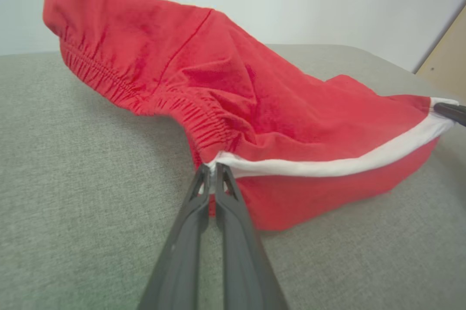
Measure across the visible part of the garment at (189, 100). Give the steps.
Physical size ≈ 31.2 cm
Endpoints: (61, 52), (400, 181)
Apparent size = √((400 − 61)² + (181 − 52)²) = 363 px
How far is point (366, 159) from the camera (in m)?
0.178
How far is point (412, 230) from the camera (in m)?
0.161
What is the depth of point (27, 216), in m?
0.118
